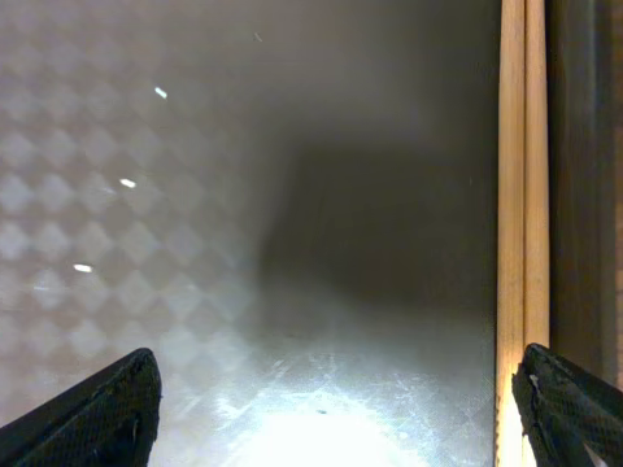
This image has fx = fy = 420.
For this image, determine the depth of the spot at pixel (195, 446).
Roughly 14.5 cm.
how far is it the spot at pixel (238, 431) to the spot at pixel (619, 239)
I get 13.9 cm.
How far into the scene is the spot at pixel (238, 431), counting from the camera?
About 14.3 cm from the camera.
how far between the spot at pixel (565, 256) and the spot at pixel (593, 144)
Approximately 3.6 cm.
